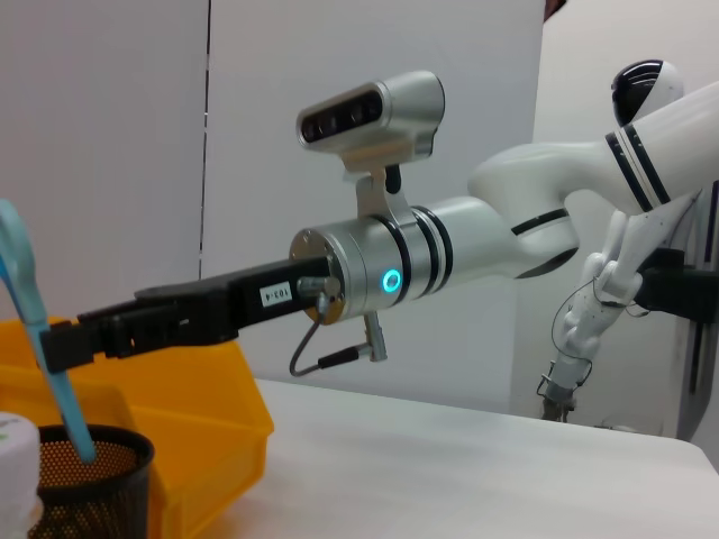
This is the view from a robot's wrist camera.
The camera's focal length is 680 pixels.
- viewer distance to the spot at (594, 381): 2.47 m
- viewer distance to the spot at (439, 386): 0.82 m
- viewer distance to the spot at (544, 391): 2.04 m
